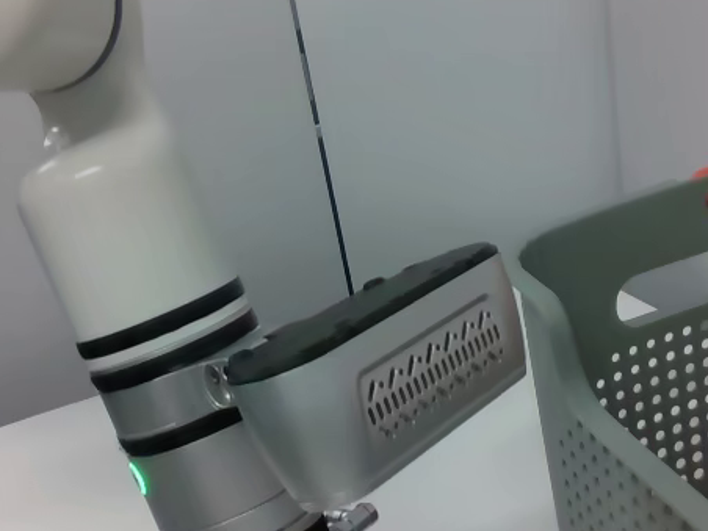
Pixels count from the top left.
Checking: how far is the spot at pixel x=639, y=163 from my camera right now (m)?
0.906m

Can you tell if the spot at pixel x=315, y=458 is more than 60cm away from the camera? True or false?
false

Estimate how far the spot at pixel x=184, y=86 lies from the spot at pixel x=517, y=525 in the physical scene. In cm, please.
50.1cm

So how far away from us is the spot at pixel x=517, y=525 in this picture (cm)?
54.4cm

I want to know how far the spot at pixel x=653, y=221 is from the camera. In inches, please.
17.6in

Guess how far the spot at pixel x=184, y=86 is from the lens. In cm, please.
85.3cm

